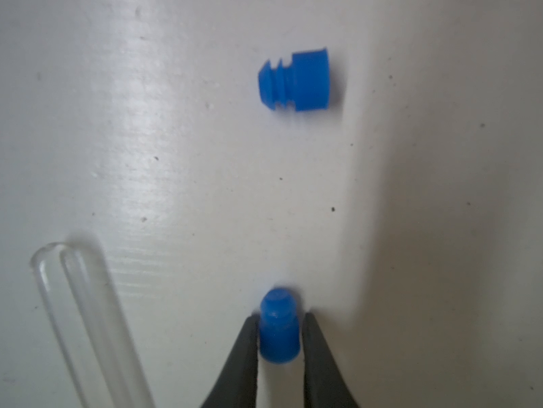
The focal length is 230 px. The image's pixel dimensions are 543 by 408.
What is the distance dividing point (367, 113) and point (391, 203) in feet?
0.11

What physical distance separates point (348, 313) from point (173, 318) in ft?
0.25

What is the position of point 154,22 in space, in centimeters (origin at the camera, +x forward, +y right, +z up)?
(7.2, -3.7, 5.4)

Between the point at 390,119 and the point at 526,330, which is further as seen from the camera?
the point at 526,330

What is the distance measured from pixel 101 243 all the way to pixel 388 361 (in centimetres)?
13.7

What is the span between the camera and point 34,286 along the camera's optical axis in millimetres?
93

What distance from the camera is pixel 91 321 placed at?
0.10 meters

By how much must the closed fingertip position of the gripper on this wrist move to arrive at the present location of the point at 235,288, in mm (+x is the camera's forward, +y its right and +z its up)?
(2, -18, 15)

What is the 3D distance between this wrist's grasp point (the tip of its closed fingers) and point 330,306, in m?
0.03

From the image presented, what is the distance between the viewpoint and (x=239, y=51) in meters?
0.07

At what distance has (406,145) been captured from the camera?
8.5 cm

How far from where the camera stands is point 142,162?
8.2 centimetres

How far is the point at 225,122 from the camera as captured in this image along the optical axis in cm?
8.0

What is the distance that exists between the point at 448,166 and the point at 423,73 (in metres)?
0.03

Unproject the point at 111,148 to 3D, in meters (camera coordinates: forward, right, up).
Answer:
(0.081, -0.056, 0.018)

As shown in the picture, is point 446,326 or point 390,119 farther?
point 446,326

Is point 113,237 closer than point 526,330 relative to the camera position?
Yes

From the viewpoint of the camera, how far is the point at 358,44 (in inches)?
2.99

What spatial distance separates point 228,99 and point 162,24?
0.095 feet

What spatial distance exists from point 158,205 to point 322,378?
76 mm

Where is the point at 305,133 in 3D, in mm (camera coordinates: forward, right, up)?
(82, 13, 24)

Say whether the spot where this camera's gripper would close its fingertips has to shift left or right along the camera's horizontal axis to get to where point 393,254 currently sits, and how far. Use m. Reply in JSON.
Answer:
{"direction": "right", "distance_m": 0.050}

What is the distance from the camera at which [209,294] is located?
98mm

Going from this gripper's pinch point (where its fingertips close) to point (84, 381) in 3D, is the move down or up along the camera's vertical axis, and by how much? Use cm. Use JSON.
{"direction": "down", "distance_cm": 2.5}

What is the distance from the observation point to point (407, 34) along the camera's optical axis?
0.08 metres
